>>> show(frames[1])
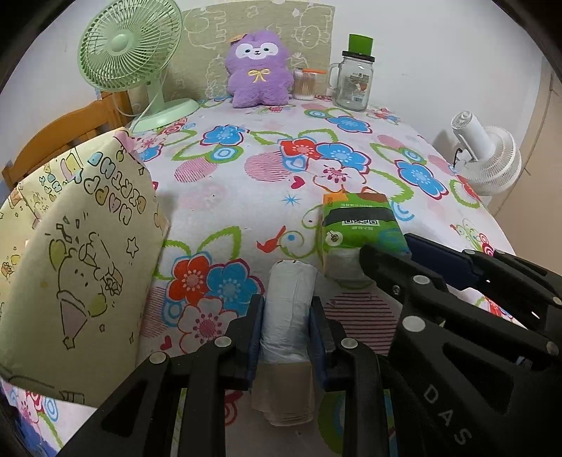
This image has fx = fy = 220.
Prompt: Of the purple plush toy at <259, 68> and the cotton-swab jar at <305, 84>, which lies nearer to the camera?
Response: the purple plush toy

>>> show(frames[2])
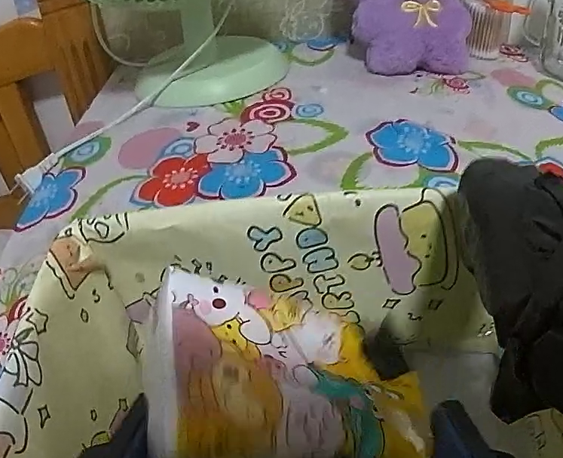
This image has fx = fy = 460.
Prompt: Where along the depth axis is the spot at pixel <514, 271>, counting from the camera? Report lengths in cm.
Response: 10.5 cm

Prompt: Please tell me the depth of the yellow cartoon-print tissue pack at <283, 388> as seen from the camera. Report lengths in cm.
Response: 9.9 cm

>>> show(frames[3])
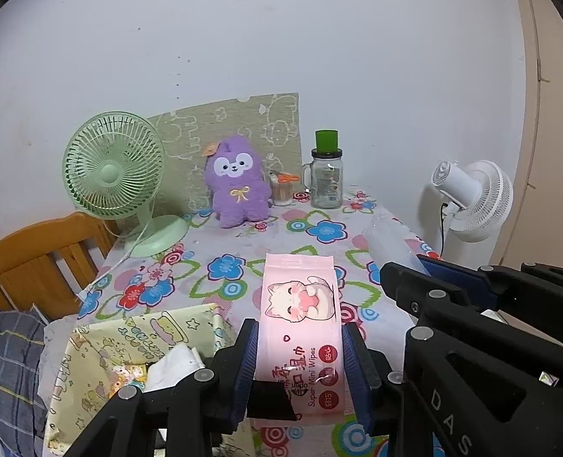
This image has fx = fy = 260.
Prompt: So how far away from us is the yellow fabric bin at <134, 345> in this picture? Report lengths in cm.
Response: 24.3 cm

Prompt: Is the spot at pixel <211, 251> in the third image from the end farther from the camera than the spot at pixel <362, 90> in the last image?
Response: no

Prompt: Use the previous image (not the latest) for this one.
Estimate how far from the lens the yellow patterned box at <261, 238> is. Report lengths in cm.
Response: 16.1 cm

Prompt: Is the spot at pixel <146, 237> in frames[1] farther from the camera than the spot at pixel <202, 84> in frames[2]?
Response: no

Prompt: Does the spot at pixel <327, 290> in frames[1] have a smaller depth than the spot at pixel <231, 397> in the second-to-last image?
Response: no

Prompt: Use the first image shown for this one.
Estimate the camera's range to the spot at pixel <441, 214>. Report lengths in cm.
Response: 19.4 cm

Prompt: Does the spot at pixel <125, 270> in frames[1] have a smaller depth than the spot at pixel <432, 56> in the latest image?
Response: yes

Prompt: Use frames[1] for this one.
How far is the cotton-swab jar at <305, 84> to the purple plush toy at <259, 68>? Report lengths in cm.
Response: 12.2 cm

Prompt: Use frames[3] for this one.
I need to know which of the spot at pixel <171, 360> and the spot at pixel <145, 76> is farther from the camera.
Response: the spot at pixel <145, 76>

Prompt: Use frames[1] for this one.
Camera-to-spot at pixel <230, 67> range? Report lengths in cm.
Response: 33.9 cm

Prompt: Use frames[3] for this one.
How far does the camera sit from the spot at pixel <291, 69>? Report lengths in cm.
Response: 58.5 cm

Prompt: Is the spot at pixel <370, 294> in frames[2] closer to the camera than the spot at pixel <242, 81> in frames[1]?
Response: yes

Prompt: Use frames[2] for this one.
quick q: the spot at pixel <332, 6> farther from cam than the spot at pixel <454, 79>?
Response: yes

